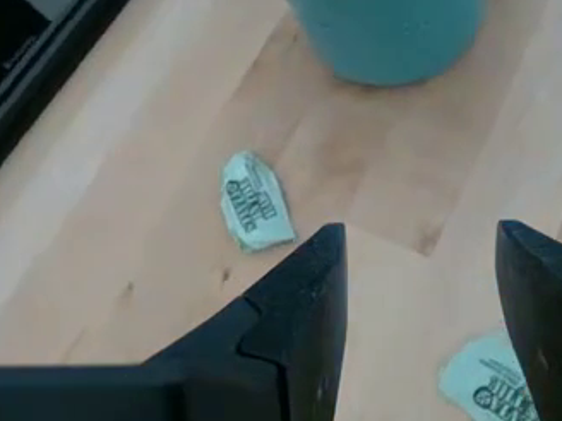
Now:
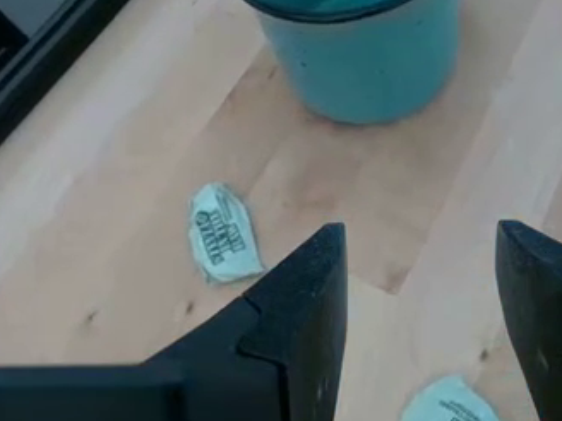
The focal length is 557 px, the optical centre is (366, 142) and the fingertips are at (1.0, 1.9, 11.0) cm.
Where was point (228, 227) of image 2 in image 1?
[259, 195]
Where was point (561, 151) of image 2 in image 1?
out of view
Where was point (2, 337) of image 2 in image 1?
[45, 313]
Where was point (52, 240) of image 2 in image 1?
[88, 216]
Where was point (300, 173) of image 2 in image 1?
[328, 138]
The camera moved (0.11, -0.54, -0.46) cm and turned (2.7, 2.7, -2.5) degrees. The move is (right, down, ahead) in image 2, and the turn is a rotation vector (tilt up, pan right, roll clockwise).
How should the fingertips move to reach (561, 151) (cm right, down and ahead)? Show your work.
In image 1: out of view, so can't triangulate
Depth by eye ≈ 27.9 cm
Right of the camera = (x − centre x) × depth ÷ focal length = (561 − 366) × 27.9 ÷ 557 = 9.8 cm
Down from the camera = (y − centre y) × depth ÷ focal length = (151 − 142) × 27.9 ÷ 557 = 0.5 cm
From the fingertips = (right, down, depth) − fingertips = (9.8, 0.5, 27.9) − (1.0, 1.9, 11.0) = (8.8, -1.4, 16.9) cm
Would the fingertips close on that exact spot? no
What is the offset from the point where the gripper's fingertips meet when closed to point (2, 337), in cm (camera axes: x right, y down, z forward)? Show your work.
In image 1: (45, 313)
Lens distortion: small
Without the rotation = (45, 313) rotated by (-2.7, -2.7, 2.5) degrees = (-5, 332)
Parallax in x = -5 − 2 = -7 px, too small to triangulate
Depth by eye ≈ 26.8 cm
Right of the camera ≈ -17.8 cm
Down from the camera ≈ 9.5 cm
From the fingertips = (right, down, depth) − fingertips = (-17.8, 9.5, 26.8) − (1.0, 1.9, 11.0) = (-18.8, 7.6, 15.8) cm
Would the fingertips close on that exact spot? no
